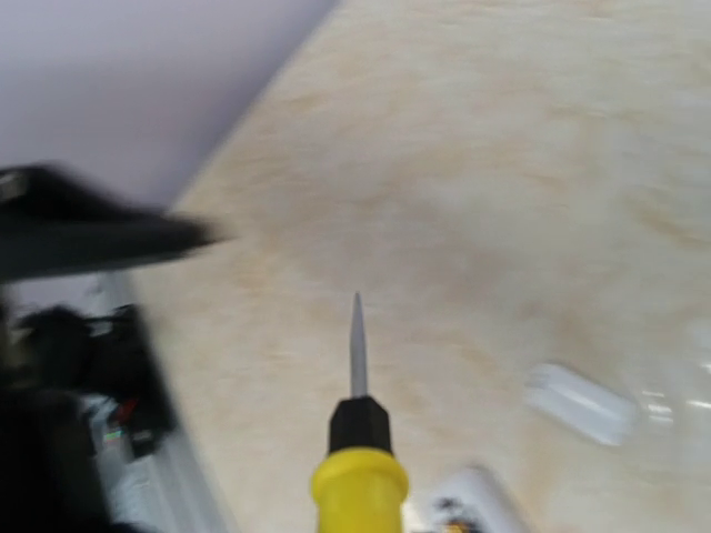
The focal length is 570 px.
Depth estimate for the spot at pixel (613, 53), please. Measure in inches. Leave out the unit.
15.4
Depth estimate for the spot at pixel (38, 19), please. Measure in inches. Leave out the unit.
21.5
Depth estimate for the spot at pixel (252, 420), please. Measure in inches. Leave out the unit.
18.3
Depth estimate for the spot at pixel (404, 29), please. Measure in inches. Leave out the unit.
22.0
